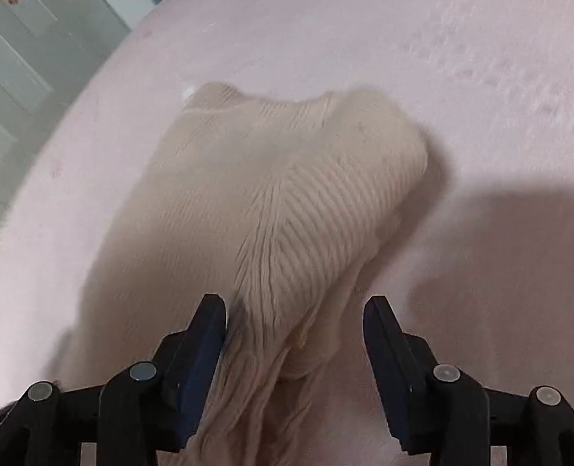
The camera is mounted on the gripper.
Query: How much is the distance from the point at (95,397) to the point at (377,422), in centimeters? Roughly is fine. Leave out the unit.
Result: 12
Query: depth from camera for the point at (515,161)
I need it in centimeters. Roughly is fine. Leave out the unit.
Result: 18
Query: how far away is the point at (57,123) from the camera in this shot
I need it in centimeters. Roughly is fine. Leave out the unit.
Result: 159
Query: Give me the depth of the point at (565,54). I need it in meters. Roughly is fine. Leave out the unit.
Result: 0.20
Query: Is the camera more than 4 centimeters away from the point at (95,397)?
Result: yep
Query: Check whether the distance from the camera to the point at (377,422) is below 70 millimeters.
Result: nope
